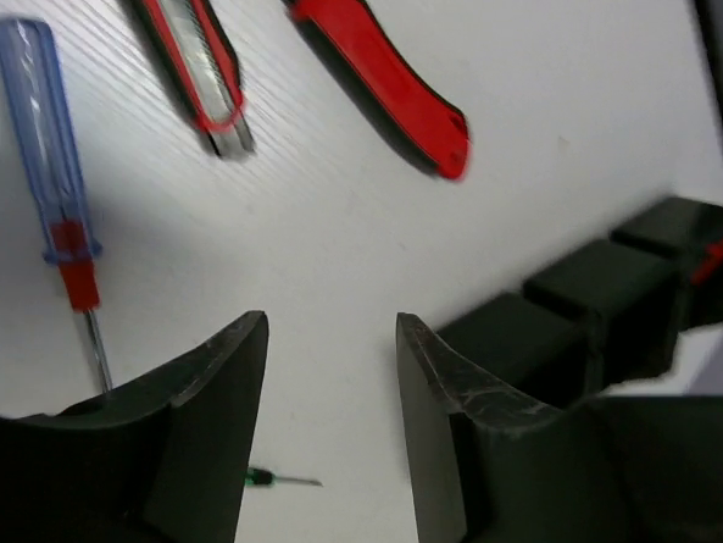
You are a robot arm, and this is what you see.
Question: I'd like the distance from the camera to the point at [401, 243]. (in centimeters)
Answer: 32.1 cm from the camera.

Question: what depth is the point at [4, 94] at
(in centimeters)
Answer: It's about 18.3 cm away.

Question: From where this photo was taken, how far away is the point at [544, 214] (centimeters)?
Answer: Maybe 39.1 cm.

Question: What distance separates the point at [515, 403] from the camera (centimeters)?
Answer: Looks like 7.9 cm.

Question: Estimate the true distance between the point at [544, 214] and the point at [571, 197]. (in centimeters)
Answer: Looks like 3.3 cm.

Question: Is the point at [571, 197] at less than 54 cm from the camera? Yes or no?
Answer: Yes.

